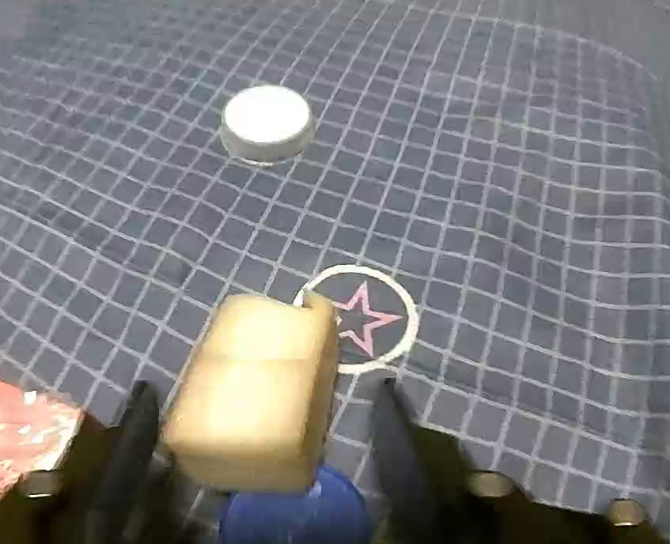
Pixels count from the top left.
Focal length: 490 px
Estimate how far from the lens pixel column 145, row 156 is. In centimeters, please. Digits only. 20.0
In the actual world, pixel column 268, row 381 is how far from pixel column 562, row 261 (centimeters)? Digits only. 13.0
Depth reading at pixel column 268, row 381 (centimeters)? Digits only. 10.7
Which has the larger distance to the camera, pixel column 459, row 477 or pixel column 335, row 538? pixel column 335, row 538
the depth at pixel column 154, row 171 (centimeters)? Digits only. 19.5
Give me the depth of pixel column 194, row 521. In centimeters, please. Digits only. 12.7
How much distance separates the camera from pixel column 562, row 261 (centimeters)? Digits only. 17.9
